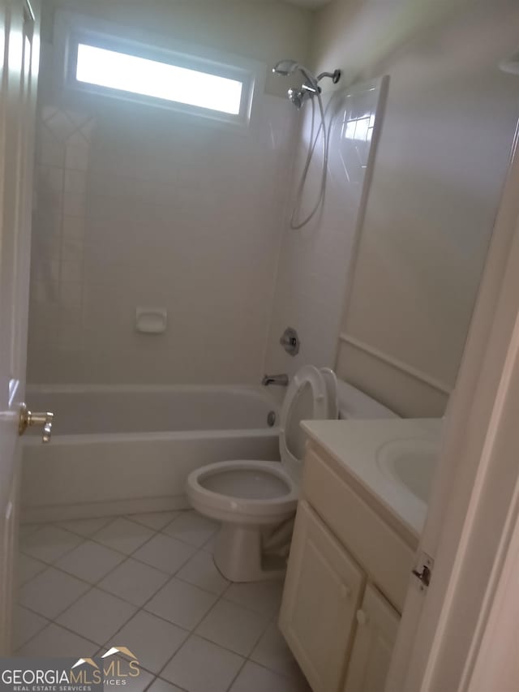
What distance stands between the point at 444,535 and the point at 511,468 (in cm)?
14

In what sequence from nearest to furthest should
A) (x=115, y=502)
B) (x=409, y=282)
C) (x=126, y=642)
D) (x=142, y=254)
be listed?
1. (x=126, y=642)
2. (x=409, y=282)
3. (x=115, y=502)
4. (x=142, y=254)

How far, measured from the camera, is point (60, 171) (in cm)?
261

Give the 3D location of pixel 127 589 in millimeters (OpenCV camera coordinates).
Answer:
(-498, 919, 1943)

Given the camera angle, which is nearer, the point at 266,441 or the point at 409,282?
the point at 409,282

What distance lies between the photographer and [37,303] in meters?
2.73

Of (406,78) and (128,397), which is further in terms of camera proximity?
(128,397)

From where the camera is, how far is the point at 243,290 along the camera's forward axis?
3.14m

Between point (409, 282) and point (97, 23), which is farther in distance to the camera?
point (97, 23)

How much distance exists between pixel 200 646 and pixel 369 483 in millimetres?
951

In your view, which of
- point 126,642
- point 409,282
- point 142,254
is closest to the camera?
point 126,642

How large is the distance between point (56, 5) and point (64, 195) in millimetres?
861

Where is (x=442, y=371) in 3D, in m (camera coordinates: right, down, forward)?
(0.65, 0.09, 1.83)

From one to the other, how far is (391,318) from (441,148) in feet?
2.17

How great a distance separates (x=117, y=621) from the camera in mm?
1785

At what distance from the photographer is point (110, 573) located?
2.02 meters

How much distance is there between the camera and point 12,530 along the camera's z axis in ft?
3.57

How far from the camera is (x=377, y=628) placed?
3.91 feet

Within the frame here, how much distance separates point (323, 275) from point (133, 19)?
1583 mm

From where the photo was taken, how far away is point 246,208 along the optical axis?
302cm

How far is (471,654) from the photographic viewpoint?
25.5 inches

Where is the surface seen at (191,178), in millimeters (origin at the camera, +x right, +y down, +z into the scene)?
(-377, -934, 2861)

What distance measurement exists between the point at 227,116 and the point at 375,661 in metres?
2.64
